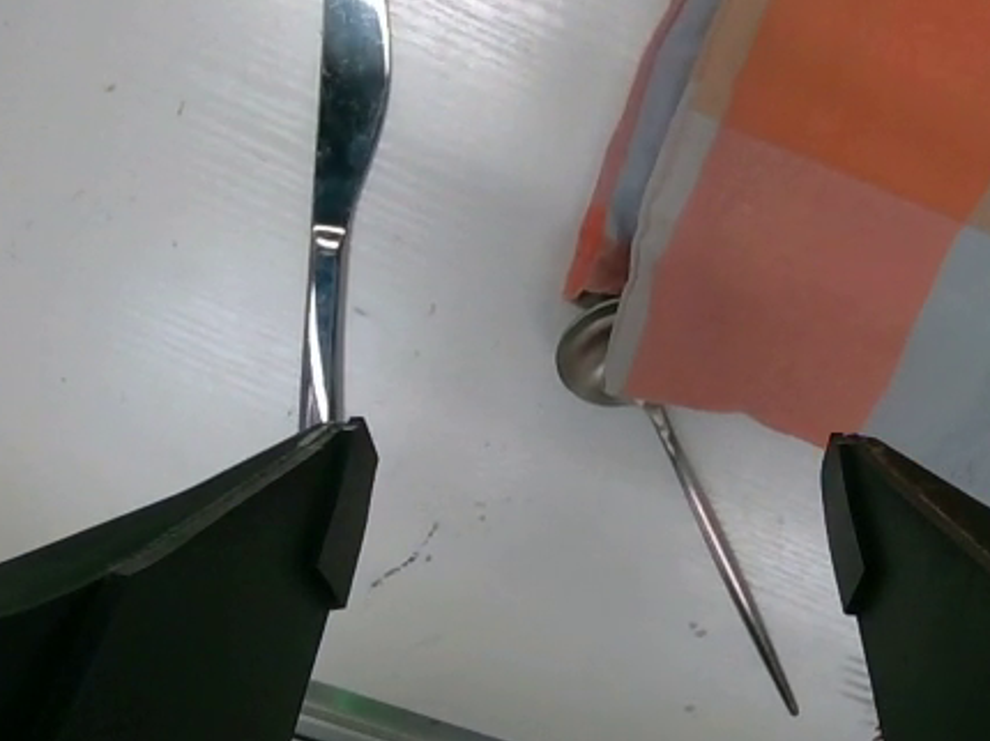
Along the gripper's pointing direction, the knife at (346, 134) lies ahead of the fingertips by 17.0 centimetres.
